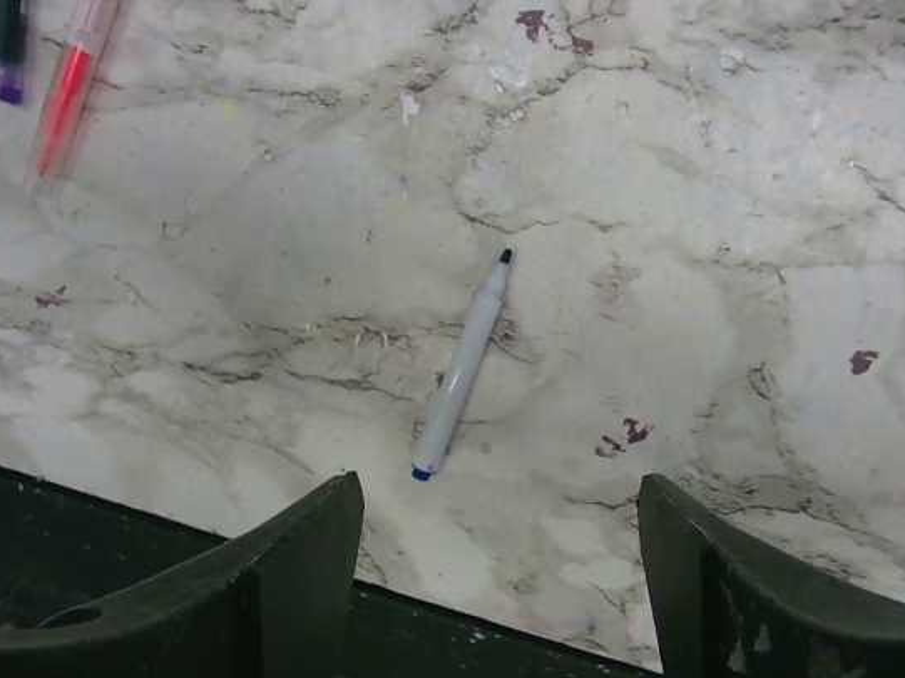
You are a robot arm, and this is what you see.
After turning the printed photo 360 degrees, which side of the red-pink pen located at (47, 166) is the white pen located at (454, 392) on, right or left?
right
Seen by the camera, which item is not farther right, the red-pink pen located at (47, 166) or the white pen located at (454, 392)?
the red-pink pen
